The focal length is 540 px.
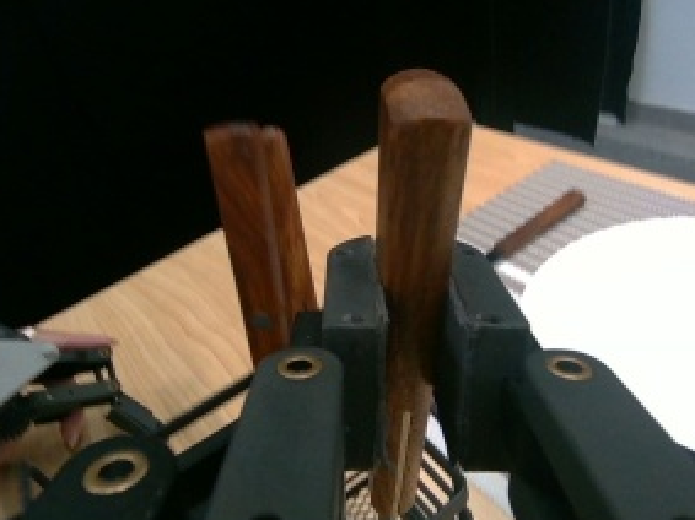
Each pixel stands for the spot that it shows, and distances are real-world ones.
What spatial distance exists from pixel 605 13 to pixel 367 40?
1.864 feet

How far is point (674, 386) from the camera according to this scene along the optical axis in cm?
28.6

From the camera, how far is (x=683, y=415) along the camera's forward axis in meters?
0.27

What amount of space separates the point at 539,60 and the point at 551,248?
1.21 m

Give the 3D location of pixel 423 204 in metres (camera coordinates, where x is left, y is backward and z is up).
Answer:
(-0.011, -0.077, 0.008)

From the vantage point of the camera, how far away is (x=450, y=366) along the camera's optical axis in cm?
8.2

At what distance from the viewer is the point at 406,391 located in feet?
0.30

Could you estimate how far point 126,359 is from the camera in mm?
414

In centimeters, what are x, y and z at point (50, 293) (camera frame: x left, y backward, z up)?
(57.8, -104.3, -6.4)

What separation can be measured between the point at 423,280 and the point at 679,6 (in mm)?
1944

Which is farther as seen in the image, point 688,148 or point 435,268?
point 688,148

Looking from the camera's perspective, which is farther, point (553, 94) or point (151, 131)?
point (553, 94)

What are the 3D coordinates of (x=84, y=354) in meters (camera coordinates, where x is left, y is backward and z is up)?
(0.157, -0.322, -0.057)

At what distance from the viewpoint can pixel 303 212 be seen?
54.1 cm

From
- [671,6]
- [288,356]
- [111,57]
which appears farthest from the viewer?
[671,6]

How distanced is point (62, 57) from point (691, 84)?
1.75m

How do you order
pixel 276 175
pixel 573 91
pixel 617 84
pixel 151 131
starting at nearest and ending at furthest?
pixel 276 175 < pixel 151 131 < pixel 573 91 < pixel 617 84

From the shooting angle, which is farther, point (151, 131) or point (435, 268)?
point (151, 131)

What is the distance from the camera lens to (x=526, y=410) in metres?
0.07

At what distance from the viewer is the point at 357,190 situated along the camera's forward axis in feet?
1.82

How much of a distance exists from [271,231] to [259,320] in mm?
30

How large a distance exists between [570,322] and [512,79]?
1.39 meters

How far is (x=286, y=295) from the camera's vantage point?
0.17 m
